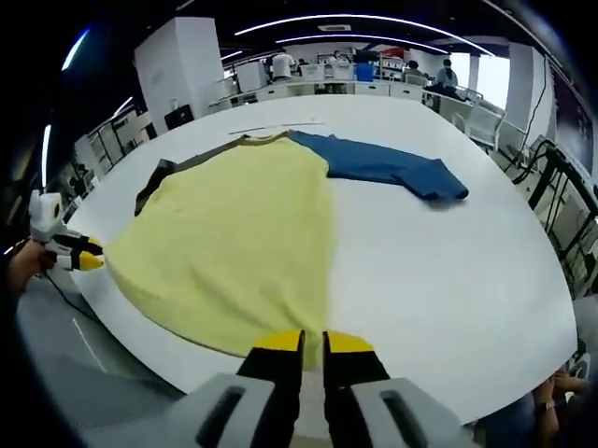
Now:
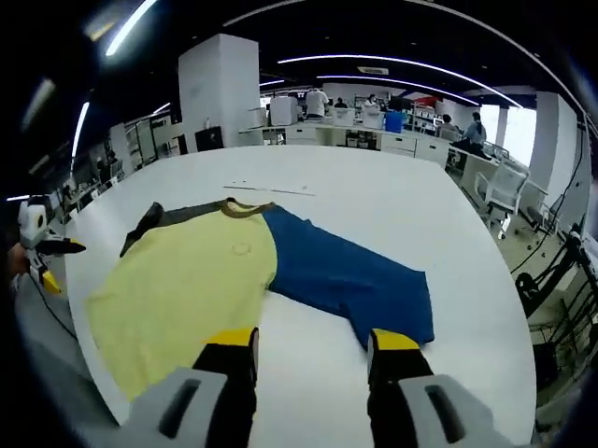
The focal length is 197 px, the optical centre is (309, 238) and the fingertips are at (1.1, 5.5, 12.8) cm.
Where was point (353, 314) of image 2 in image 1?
[404, 180]
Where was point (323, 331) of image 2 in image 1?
[389, 195]
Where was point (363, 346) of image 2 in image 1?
[424, 198]
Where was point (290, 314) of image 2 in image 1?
[355, 190]
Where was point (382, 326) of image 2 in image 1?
[429, 186]
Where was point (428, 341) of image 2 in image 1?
[464, 195]
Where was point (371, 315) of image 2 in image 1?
[418, 181]
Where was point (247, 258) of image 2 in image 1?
[293, 164]
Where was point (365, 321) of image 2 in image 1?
[416, 184]
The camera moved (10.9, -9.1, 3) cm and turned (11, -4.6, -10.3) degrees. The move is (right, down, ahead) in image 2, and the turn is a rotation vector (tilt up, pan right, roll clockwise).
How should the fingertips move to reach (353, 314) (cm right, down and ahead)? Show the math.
In image 1: (404, 180)
Lens distortion: too large to triangulate
Depth: about 20.6 cm
Right of the camera: about 5.0 cm
Down from the camera: about 8.5 cm
Offset = (right, down, depth) - fingertips = (5.0, 8.5, 20.6) - (1.1, 5.5, 12.8) = (3.9, 3.0, 7.8) cm
If I closed now, would that point be between the fingertips? no
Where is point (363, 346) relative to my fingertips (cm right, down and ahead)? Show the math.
In image 1: (424, 198)
Lens distortion: too large to triangulate
Depth: about 17.7 cm
Right of the camera: about 5.6 cm
Down from the camera: about 11.2 cm
Offset = (right, down, depth) - fingertips = (5.6, 11.2, 17.7) - (1.1, 5.5, 12.8) = (4.5, 5.7, 4.9) cm
If I closed now, would that point be between the fingertips? no
